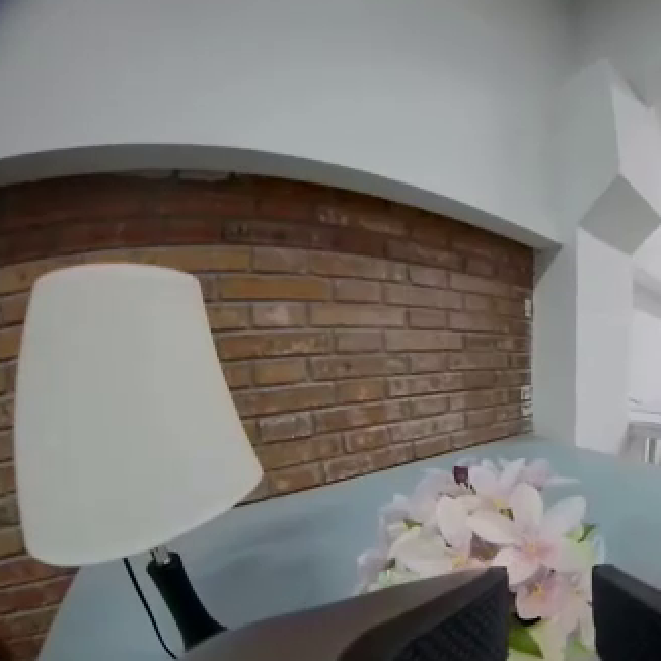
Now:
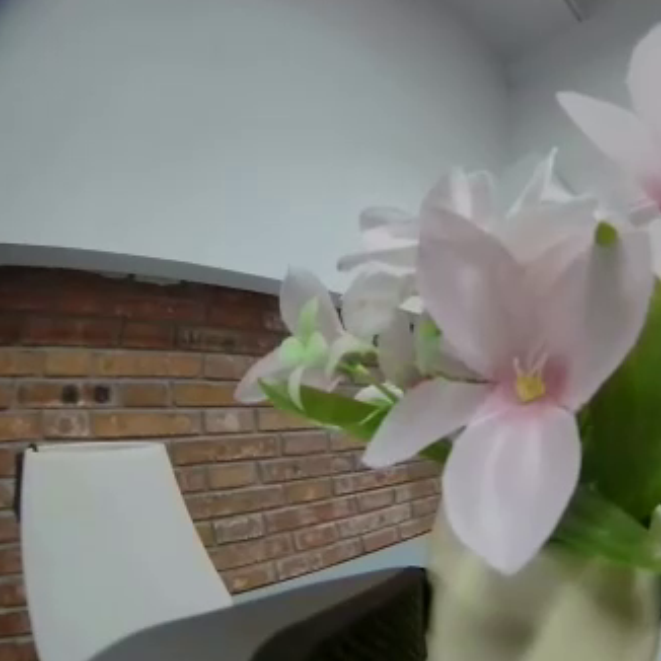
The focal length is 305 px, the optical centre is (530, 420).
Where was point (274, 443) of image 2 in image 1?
[326, 339]
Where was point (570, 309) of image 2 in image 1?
moved
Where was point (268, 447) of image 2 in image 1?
[320, 343]
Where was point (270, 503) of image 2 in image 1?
[320, 402]
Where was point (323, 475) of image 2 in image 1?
[376, 375]
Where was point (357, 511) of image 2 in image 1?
[410, 416]
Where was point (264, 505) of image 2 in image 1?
[313, 404]
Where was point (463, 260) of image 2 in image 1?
moved
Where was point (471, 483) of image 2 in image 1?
moved
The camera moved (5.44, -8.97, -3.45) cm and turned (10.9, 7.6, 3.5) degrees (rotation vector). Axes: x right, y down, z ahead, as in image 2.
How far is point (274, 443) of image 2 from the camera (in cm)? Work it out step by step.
Match in image 1: (326, 339)
Lens distortion: too large to triangulate
Estimated depth: about 56.2 cm
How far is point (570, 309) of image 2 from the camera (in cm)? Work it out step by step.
Match in image 1: it moved, so can't triangulate
Estimated depth: about 7.6 cm
